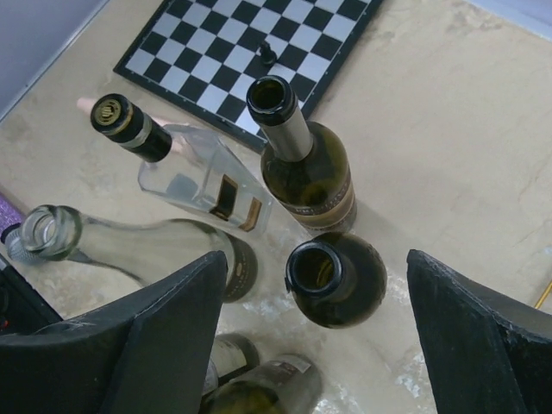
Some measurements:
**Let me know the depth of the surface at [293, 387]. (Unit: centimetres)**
32.9 centimetres

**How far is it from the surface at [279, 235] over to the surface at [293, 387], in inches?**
8.2 inches

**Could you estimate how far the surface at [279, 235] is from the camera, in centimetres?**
49.8 centimetres

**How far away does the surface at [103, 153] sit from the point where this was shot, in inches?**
23.6 inches

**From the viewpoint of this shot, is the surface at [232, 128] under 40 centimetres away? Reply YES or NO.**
NO

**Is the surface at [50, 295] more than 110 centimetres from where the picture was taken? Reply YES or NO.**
NO

